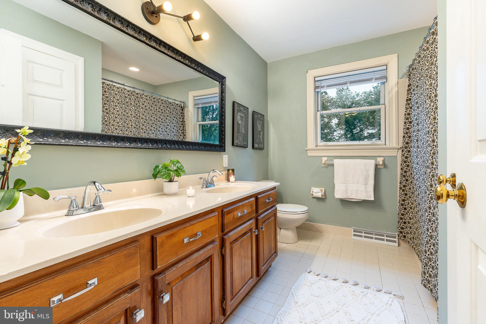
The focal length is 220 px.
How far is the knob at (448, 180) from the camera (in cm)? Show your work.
Edges: (436, 180), (456, 180)
Physical size: about 8.3 cm
Size in pixels = 456 - 436 = 20 px
Depth = focal length * physical size / size in pixels = 220 * 8.3 / 20 = 91.3 cm
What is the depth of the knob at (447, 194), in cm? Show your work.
Edges: (434, 194), (466, 194)
Physical size: about 8.9 cm
Size in pixels = 466 - 434 = 32 px
Depth = focal length * physical size / size in pixels = 220 * 8.9 / 32 = 61.2 cm
